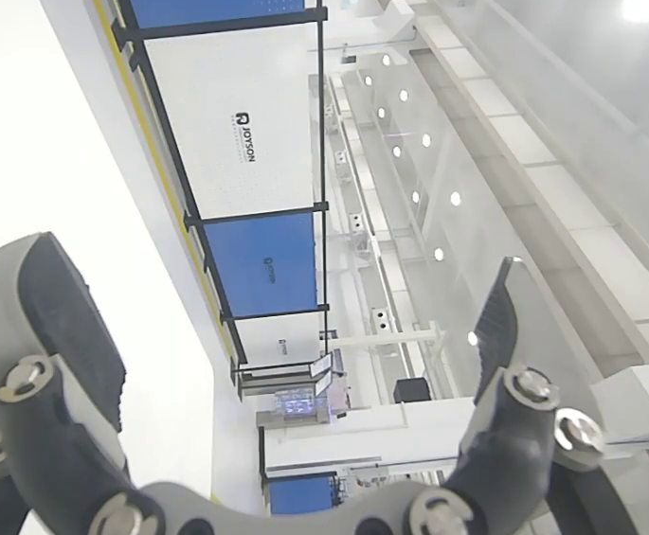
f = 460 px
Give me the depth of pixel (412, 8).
Close to 498 cm.

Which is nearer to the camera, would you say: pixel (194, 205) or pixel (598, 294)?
pixel (194, 205)

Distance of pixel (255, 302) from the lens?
It's 351 cm away.

